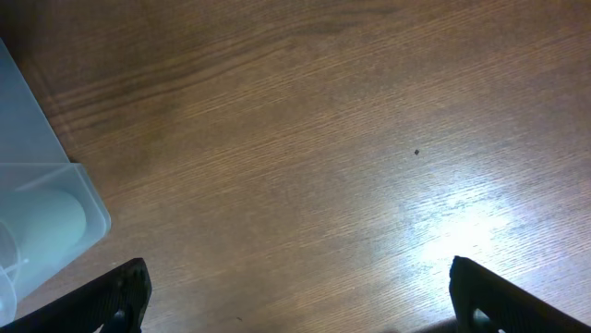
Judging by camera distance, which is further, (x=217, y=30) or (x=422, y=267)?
(x=422, y=267)

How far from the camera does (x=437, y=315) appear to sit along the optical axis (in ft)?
0.99

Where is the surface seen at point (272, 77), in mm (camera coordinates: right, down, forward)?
(-18, -81, 277)

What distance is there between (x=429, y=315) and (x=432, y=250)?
6.9 centimetres

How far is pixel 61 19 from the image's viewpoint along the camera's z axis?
268 mm

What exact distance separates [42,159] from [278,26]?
0.25 meters

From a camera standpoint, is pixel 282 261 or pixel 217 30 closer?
pixel 217 30

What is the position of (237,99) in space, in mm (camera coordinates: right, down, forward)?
(-51, -61, 278)

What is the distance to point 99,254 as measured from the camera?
11.45 inches

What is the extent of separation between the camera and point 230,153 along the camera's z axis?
283 millimetres

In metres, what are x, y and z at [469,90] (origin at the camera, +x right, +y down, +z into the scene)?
(0.167, -0.071, 0.281)

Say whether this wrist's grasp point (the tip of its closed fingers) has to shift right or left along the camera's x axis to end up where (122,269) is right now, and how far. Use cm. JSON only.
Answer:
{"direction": "left", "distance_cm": 4.7}

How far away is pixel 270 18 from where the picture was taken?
271 millimetres

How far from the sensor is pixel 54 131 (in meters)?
0.28

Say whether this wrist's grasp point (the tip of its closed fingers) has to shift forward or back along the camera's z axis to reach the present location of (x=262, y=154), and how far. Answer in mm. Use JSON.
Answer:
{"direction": "forward", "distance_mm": 189}

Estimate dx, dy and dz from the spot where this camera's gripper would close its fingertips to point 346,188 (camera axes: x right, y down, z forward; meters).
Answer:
(0.052, -0.013, 0.194)

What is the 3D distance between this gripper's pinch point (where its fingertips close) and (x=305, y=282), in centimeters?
21.8

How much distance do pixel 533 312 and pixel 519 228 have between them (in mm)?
292

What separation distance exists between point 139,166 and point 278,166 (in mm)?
131

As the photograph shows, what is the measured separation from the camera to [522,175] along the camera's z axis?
0.29 metres

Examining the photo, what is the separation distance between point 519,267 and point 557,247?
42 mm

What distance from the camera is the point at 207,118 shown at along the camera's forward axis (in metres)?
0.28

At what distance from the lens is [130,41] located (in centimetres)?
27.1

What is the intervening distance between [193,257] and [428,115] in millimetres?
264
